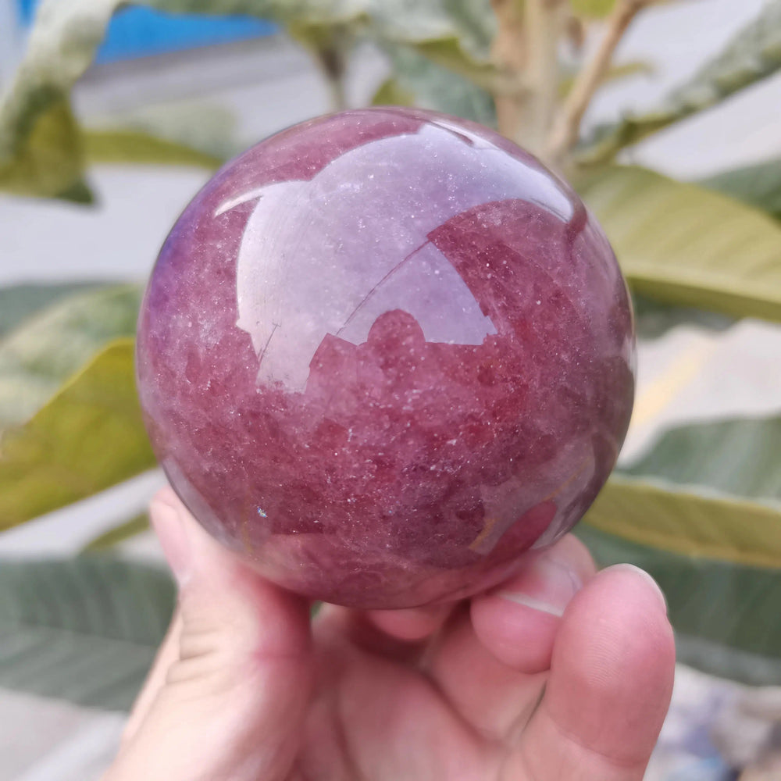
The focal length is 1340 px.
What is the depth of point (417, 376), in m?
0.159
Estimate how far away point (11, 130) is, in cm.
23.8
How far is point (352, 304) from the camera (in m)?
0.160
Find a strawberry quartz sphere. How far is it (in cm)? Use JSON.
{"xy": [387, 358], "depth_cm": 15.9}
